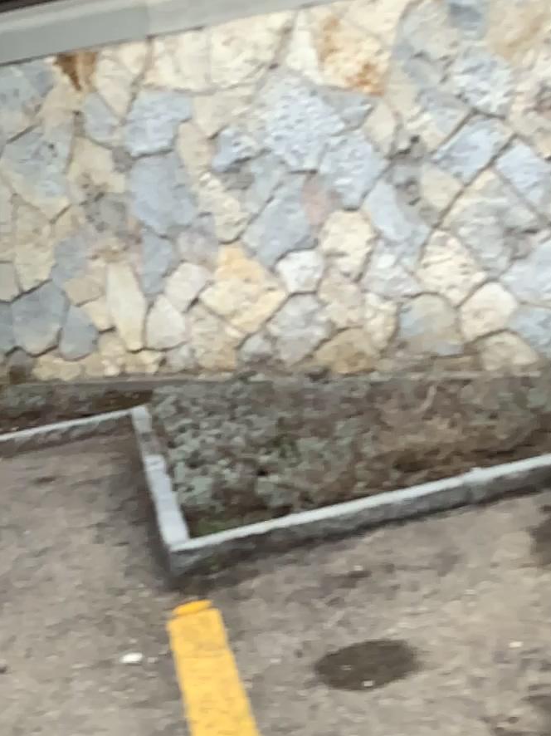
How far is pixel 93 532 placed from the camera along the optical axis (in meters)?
4.78

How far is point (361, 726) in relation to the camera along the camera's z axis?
117 inches

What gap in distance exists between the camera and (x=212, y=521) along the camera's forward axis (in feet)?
14.7

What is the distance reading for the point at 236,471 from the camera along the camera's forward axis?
15.0 ft

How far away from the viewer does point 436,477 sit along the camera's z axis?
15.0ft

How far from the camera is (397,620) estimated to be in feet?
11.5

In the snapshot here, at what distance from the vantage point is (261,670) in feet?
11.0
